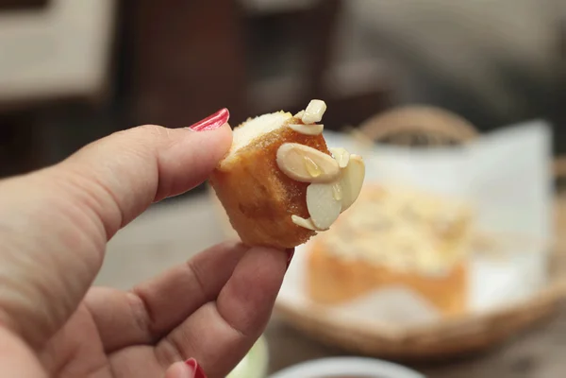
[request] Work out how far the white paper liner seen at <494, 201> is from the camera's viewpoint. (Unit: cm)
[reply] around 60.8 centimetres
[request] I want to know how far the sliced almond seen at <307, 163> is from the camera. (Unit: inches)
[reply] around 11.7 inches
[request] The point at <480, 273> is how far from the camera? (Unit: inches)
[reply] around 22.2 inches
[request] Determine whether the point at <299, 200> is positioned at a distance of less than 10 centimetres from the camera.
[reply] nope
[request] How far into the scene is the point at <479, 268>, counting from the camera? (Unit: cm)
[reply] around 56.6 centimetres
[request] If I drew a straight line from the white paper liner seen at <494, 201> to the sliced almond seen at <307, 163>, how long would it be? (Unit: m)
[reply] around 0.336 metres
